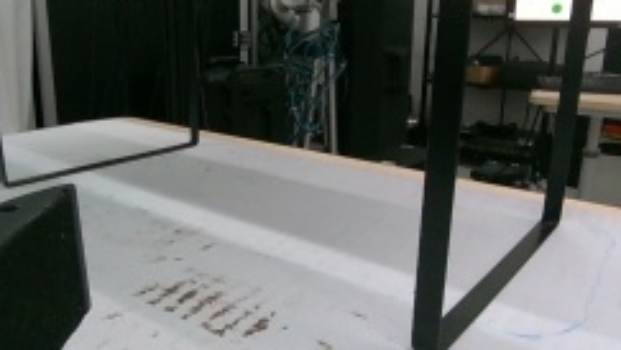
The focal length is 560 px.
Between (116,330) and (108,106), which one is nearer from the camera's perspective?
(116,330)

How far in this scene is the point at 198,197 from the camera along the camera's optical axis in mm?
419

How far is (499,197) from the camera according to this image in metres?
0.429

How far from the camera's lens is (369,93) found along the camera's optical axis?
211.9cm

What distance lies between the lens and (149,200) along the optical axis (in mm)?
409

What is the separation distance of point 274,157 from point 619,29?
1298 millimetres

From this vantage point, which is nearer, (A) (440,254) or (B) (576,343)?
(A) (440,254)

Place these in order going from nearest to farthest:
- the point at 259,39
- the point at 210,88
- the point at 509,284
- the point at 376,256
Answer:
the point at 509,284, the point at 376,256, the point at 210,88, the point at 259,39

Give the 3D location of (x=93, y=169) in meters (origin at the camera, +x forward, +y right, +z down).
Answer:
(0.487, -0.192, -0.005)

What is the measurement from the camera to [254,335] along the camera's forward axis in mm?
240

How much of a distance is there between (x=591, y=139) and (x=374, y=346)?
1473mm

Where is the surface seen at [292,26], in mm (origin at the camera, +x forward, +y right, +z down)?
(2034, -67, -545)

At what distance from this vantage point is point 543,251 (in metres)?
0.333

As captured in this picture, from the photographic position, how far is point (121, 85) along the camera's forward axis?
52.40 inches

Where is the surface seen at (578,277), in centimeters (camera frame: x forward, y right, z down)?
(30.1, 14.5, 5.5)

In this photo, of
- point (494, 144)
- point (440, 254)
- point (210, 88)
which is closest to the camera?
point (440, 254)

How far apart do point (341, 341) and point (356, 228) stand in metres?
0.133

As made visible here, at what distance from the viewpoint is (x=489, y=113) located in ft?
9.380

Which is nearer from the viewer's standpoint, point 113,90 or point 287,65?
point 113,90

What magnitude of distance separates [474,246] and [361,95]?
182.8 cm

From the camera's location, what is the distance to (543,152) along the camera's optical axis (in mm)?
2522

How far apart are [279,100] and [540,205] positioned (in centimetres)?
152.5

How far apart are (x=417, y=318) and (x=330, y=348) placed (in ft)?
0.126
